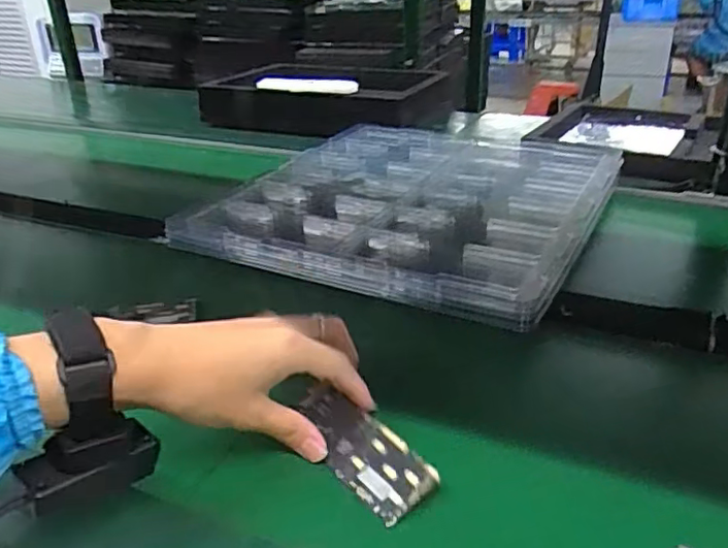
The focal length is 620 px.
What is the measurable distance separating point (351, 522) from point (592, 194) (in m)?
0.49

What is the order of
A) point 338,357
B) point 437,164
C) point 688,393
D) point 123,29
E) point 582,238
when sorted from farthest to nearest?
point 123,29
point 437,164
point 582,238
point 688,393
point 338,357

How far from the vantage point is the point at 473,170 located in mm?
807

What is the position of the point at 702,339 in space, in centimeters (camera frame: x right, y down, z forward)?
(27.4, 5.3, 49.0)

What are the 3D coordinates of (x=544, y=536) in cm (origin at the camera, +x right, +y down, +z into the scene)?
(10.2, 14.7, 34.1)

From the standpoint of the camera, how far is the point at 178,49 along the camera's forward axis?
1502mm

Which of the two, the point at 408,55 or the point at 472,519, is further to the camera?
the point at 408,55

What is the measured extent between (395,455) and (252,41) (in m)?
1.22

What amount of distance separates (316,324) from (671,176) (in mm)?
575

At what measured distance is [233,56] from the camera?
1443 mm

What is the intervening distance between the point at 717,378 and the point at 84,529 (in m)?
0.46

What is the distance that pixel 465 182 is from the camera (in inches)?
30.43

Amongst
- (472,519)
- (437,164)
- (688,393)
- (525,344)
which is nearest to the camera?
(472,519)

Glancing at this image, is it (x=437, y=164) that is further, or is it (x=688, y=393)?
(x=437, y=164)

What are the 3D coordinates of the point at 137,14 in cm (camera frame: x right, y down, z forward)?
(-56.4, -64.5, 155.9)

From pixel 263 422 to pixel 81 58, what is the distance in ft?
5.50

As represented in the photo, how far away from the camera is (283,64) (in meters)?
1.30

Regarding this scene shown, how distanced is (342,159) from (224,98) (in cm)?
40.6

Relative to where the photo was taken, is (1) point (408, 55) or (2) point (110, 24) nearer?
(1) point (408, 55)

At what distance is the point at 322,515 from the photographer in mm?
365

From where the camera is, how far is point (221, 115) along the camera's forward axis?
1.18 meters

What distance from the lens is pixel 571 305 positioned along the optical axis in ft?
1.78

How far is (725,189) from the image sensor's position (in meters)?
0.73
